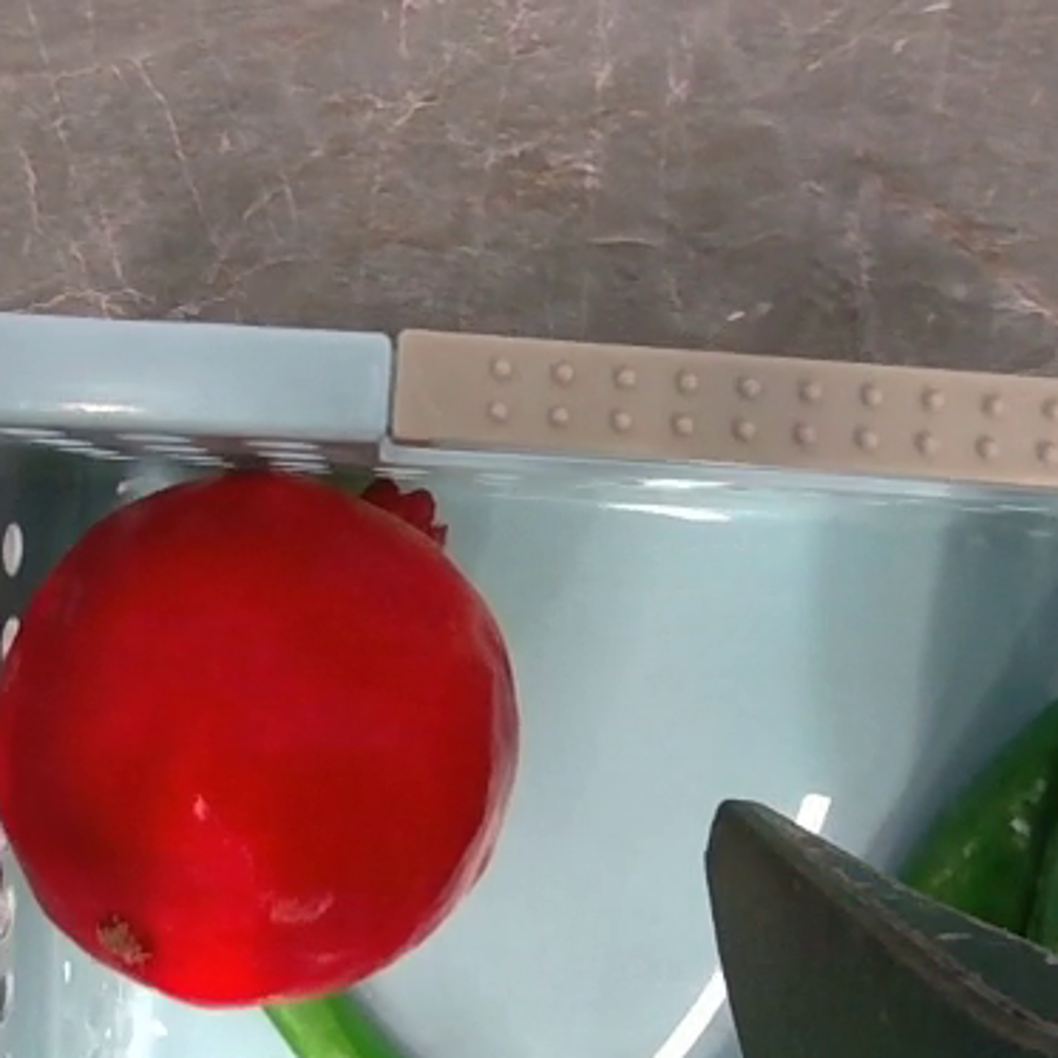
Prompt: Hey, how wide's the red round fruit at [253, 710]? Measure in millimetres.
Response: 66 mm

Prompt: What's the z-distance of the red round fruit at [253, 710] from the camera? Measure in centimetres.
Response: 14.5 cm

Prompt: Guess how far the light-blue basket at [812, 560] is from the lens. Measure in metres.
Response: 0.209 m

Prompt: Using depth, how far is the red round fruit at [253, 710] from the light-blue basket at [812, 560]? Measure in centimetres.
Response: 11.2 cm

